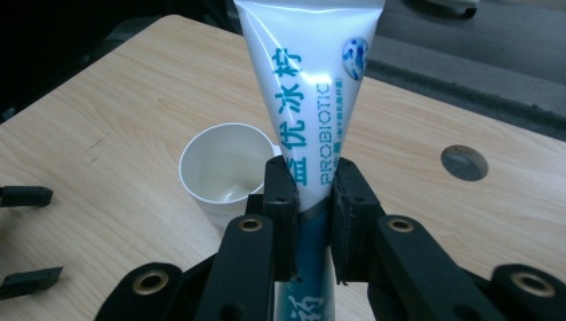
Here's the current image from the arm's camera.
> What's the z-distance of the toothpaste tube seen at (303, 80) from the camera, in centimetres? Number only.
7.8
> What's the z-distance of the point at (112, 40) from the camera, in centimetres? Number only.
134.9
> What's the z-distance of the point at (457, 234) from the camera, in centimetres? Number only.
27.8
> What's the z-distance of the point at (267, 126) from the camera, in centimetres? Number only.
37.2
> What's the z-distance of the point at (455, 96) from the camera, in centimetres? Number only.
119.2
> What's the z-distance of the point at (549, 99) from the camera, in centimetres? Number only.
115.4
